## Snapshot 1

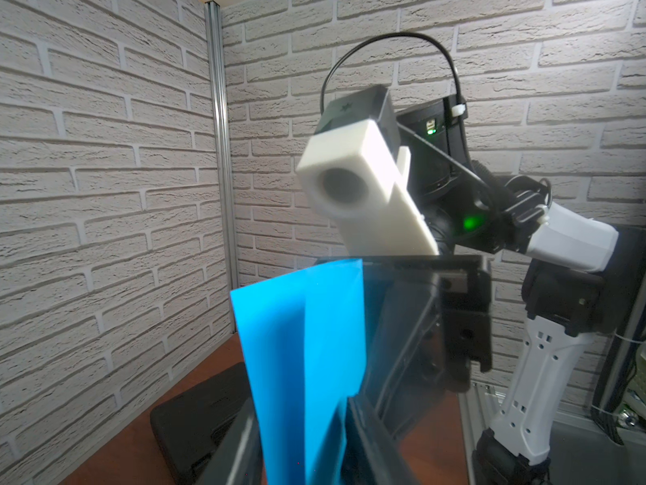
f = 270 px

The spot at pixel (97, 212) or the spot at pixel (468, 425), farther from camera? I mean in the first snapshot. The spot at pixel (468, 425)
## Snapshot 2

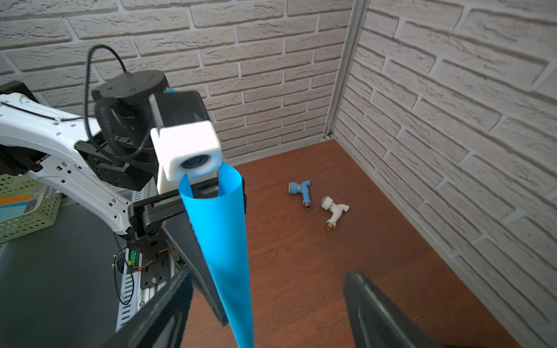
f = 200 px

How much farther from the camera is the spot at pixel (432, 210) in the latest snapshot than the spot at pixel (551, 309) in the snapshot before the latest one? 19.1 cm
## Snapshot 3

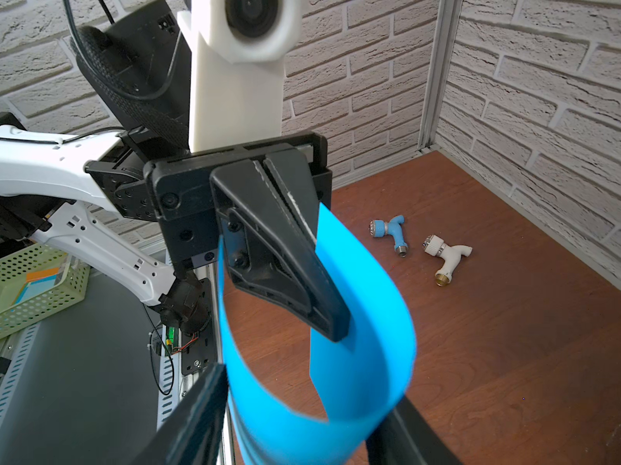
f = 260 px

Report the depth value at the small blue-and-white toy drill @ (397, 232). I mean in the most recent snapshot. 60.7 cm
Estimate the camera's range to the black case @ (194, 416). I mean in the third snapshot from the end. 54.0 cm
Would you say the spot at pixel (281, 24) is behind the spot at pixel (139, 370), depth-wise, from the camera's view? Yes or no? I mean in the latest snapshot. No
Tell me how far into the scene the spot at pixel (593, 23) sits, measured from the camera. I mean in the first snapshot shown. 53.6 cm
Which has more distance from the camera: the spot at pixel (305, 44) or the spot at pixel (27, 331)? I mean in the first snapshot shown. The spot at pixel (305, 44)
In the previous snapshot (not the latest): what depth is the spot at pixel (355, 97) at 75.1 cm
